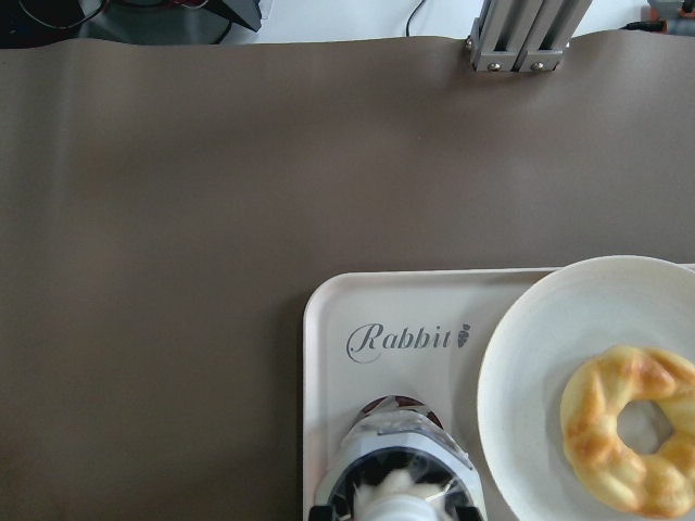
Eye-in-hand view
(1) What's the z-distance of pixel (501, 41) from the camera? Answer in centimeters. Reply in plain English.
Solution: Measured from the camera, pixel (501, 41) is 36.2 cm away.
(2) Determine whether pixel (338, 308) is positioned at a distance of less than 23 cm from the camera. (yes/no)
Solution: no
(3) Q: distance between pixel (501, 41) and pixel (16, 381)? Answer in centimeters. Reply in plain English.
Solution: The actual distance between pixel (501, 41) and pixel (16, 381) is close to 43.0 cm.
